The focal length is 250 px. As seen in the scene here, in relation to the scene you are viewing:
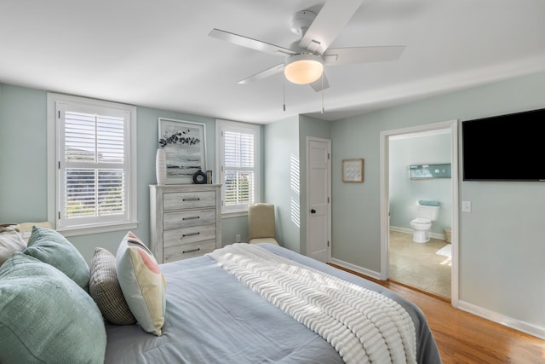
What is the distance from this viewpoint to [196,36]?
1.74 m

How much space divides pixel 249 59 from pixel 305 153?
6.87ft

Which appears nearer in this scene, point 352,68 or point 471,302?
point 352,68

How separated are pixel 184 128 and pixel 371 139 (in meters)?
2.79

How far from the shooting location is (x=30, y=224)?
261cm

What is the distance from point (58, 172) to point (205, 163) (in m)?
1.76

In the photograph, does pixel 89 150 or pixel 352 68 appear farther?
pixel 89 150

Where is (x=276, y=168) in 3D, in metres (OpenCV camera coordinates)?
(0.07, -0.24, 4.34)

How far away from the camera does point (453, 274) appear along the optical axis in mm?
2914

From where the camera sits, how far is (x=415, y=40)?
181 centimetres

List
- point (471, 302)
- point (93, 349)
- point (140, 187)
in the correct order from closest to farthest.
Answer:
point (93, 349)
point (471, 302)
point (140, 187)

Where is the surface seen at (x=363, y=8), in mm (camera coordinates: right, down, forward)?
(520, -996, 1438)

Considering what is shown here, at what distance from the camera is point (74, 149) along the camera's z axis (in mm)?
2949

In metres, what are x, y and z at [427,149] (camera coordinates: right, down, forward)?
(3.67, -0.77, 5.95)

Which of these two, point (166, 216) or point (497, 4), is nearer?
point (497, 4)

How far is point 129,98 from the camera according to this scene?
10.0ft

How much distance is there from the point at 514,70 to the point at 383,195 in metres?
1.88

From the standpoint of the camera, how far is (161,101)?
3.16 m

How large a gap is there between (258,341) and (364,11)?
1.86 m

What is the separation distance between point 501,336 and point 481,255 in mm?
752

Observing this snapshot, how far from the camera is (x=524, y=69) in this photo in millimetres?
2295

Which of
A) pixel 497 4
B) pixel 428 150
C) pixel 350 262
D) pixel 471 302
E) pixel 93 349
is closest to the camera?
pixel 93 349

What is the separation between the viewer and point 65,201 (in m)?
2.90
